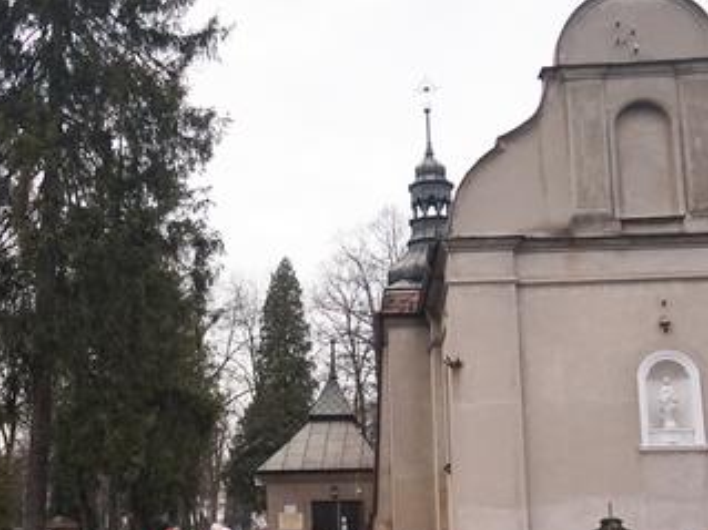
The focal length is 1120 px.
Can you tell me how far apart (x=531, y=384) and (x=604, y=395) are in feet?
4.04

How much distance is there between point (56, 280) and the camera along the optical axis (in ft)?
65.3

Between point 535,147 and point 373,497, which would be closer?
point 535,147

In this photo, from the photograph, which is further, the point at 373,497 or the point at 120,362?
the point at 373,497

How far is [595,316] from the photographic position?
1943 cm

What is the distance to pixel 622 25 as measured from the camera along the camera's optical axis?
67.4 ft

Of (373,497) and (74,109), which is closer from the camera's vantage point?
(74,109)

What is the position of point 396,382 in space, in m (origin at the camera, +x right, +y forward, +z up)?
(0.97, 26.08, -2.75)

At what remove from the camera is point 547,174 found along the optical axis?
2003cm

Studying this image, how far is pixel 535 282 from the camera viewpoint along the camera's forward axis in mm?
19481

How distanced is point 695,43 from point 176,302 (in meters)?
10.5

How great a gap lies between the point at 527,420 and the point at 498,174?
14.2ft

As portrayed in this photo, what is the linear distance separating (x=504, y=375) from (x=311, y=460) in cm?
1785

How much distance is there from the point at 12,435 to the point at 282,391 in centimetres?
3188

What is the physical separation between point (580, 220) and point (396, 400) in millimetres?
7842

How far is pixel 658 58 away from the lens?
66.9 feet

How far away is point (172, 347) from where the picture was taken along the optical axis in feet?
71.6

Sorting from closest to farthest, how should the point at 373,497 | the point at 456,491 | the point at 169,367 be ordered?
the point at 456,491
the point at 169,367
the point at 373,497

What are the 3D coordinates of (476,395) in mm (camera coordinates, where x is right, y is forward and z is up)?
(2032, 18801, -2198)

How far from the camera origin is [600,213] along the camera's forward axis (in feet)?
64.7

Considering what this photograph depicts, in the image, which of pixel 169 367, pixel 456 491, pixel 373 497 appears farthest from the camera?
pixel 373 497

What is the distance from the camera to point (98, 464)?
33957 millimetres

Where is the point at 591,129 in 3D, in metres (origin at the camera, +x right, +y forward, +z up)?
(4.10, 20.01, 2.33)
